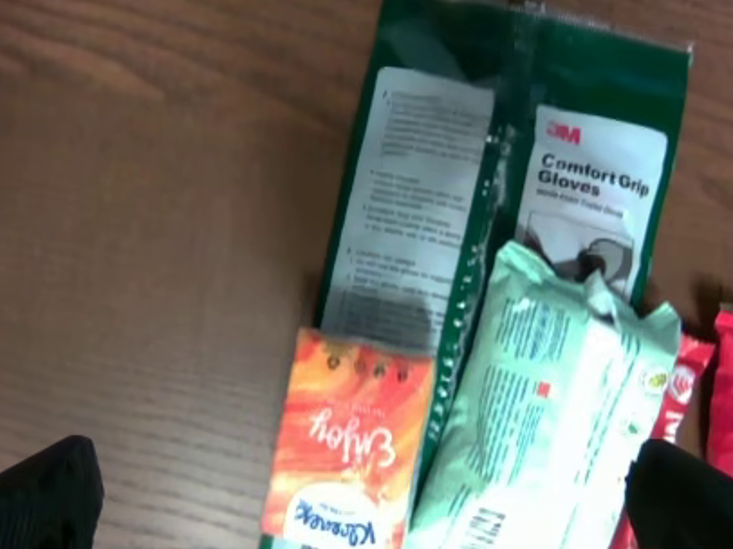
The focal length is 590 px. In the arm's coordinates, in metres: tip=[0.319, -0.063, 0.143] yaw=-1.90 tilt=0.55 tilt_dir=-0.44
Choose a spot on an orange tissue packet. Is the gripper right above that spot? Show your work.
Orange tissue packet: at (358, 401)
Where the gripper would land: (334, 391)
Gap right in the image: about 0.008 m
Gap up in the image: about -0.004 m
Image right, in the arm's axes = (cos(yaw), sin(yaw)) = (cos(-1.90), sin(-1.90)) = (-0.323, -0.946)
Image up, in the arm's axes = (-sin(yaw), cos(yaw)) = (0.946, -0.323)
Move = gap right * image right + gap up * image up = 0.008 * (-0.323, -0.946) + (-0.004) * (0.946, -0.323) = (-0.006, -0.006) m
New position = tip + move = (0.319, -0.063) + (-0.006, -0.006) = (0.313, -0.069) m
Distance to move = sqrt((-0.006)^2 + (-0.006)^2) = 0.008 m
Lined up (within 0.02 m)? 0.008 < 0.02, so yes
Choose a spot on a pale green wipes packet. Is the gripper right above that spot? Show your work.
Pale green wipes packet: at (569, 362)
Where the gripper would land: (334, 391)
Gap right in the image: about 0.084 m
Gap up in the image: about 0.011 m
Image right, in the arm's axes = (cos(yaw), sin(yaw)) = (cos(-1.90), sin(-1.90)) = (-0.323, -0.946)
Image up, in the arm's axes = (-sin(yaw), cos(yaw)) = (0.946, -0.323)
Move = gap right * image right + gap up * image up = 0.084 * (-0.323, -0.946) + 0.011 * (0.946, -0.323) = (-0.017, -0.083) m
New position = tip + move = (0.319, -0.063) + (-0.017, -0.083) = (0.302, -0.146) m
Distance to move = sqrt((-0.017)^2 + (-0.083)^2) = 0.085 m
Lined up (within 0.02 m)? 0.085 >= 0.02, so no
